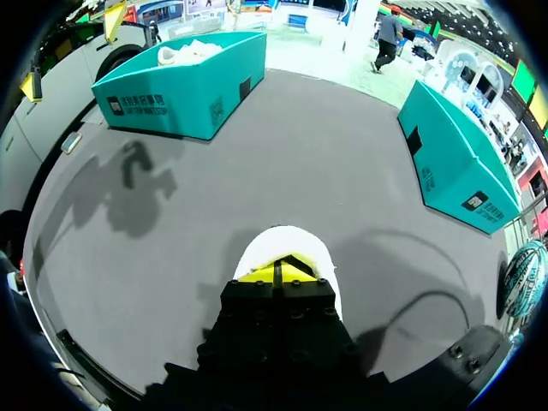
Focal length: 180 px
farther from lens, the spot at pixel [430, 198] or the spot at pixel [339, 50]: The spot at pixel [339, 50].
farther from lens, the spot at pixel [329, 342] or the spot at pixel [352, 217]: The spot at pixel [352, 217].
farther from lens, the spot at pixel [133, 137] or the spot at pixel [206, 198]: The spot at pixel [133, 137].
depth of the spot at pixel [268, 289]: 0.074m.
the spot at pixel [206, 198] ↔ the spot at pixel [329, 342] distance: 0.220m.
